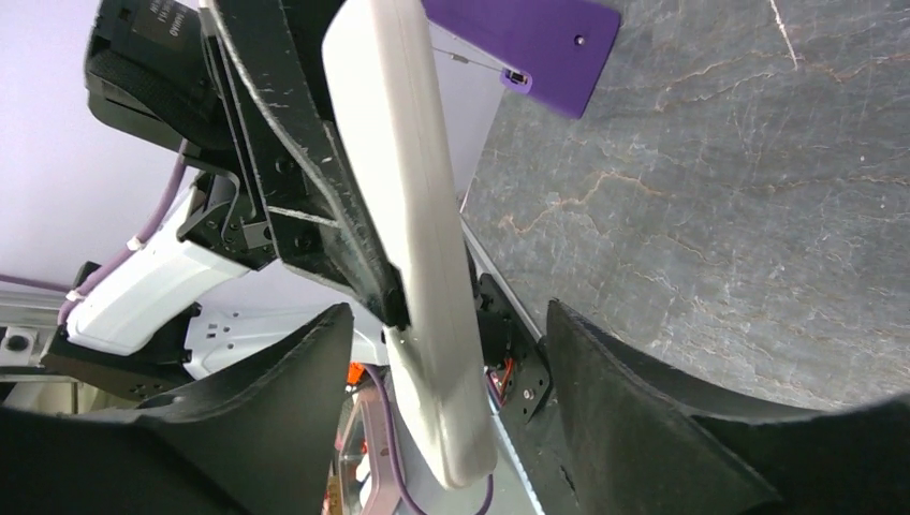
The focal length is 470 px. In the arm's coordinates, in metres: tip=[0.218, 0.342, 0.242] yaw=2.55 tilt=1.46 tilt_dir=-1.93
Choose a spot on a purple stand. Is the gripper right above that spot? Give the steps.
Purple stand: pixel (547, 37)
Spot straight below the gripper: (448, 312)
Offset right in the picture ~ -0.112 m, ignoring height (the point only appears right of the landing spot because of the viewpoint)
Offset up in the picture ~ 0.326 m
Picture right, in the arm's axes = (cos(yaw), sin(yaw)) = (cos(2.55), sin(2.55)) = (-0.830, 0.558)
Picture up, in the arm's axes = (-sin(yaw), cos(yaw)) = (-0.558, -0.830)
Move = offset right * picture right + offset up * picture up = -0.112 * (-0.830, 0.558) + 0.326 * (-0.558, -0.830) = (-0.089, -0.333) m
Goal = tip + move = (0.218, 0.342) + (-0.089, -0.333) = (0.129, 0.009) m
Distance to move = sqrt((-0.089)**2 + (-0.333)**2) = 0.345 m
Lined up (within 0.02 m)? 0.345 >= 0.02, so no
